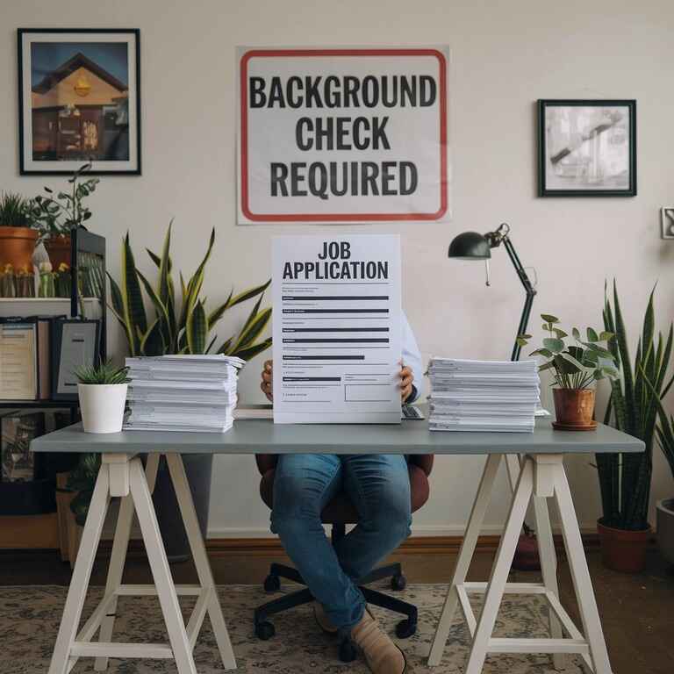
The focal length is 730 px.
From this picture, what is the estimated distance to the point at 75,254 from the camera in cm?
261

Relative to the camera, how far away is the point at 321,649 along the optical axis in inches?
87.8

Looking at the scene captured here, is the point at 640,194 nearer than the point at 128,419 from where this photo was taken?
No

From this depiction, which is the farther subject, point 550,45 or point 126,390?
point 550,45

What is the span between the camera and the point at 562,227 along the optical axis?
10.4 feet

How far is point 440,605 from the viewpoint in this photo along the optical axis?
2.56 metres

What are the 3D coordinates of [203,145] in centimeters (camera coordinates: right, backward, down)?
(-58, -315, -83)

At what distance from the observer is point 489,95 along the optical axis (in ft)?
10.4

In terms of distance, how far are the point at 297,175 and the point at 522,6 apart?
122cm

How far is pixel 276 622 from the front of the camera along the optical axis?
2.44m

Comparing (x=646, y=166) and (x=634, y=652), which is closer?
(x=634, y=652)

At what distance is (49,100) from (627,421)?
278 cm

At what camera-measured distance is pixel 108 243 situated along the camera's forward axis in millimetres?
3160

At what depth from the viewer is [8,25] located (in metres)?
3.13

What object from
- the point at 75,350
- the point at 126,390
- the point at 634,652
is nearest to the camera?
the point at 126,390

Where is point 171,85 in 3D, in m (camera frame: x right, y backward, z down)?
(-0.71, -3.14, -1.08)

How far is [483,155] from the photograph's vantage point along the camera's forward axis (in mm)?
3166

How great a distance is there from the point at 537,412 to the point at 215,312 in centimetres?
151

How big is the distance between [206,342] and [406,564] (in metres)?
1.24

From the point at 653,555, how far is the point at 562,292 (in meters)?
1.19

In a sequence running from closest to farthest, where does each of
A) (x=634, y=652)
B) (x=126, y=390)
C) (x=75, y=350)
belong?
(x=126, y=390)
(x=634, y=652)
(x=75, y=350)

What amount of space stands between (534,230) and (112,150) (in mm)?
1864

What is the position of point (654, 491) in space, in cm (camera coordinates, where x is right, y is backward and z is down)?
(141, -324, 69)
